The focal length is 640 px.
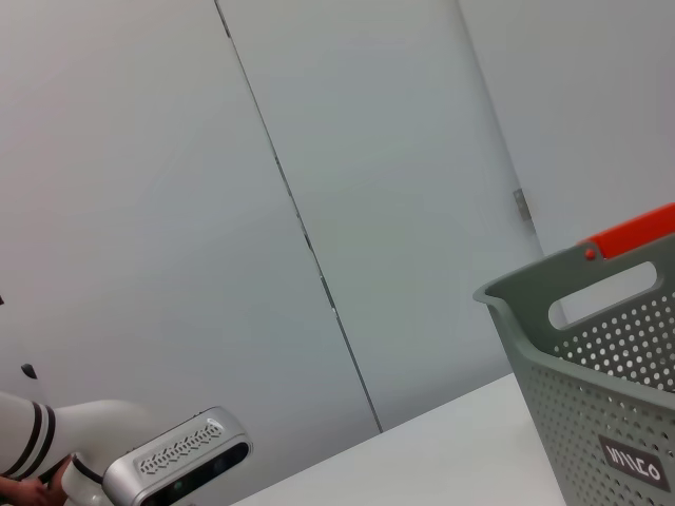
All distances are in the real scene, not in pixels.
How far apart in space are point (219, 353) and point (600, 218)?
51.8 cm

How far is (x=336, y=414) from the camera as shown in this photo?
2.941 feet

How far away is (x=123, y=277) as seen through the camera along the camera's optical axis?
85.9cm

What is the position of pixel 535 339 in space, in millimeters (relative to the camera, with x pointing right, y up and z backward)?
(162, -72, -544)

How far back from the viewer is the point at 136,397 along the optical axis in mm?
875

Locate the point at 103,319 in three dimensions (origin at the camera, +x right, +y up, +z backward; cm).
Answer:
(-32.3, -8.7, -86.3)

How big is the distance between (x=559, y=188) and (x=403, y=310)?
0.261 meters

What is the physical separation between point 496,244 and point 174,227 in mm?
440

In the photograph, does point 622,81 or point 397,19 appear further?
point 397,19

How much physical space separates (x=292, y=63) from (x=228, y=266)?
11.17 inches

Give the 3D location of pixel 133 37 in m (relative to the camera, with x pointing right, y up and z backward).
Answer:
(-0.273, 0.282, -0.834)

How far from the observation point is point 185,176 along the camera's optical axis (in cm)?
85.2

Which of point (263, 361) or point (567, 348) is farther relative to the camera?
point (263, 361)

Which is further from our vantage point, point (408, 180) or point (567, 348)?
point (408, 180)

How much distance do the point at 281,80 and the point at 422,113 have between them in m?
0.194

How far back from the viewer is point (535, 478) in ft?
1.920

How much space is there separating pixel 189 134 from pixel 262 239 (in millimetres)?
168

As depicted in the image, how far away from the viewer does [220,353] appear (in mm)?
877

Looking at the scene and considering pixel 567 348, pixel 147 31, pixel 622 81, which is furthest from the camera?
pixel 147 31

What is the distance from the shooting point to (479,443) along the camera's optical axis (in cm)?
69.4

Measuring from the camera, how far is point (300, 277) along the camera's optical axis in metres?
0.874

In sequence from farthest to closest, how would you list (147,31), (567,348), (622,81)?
1. (147,31)
2. (622,81)
3. (567,348)

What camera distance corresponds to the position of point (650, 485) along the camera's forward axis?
1.176 ft
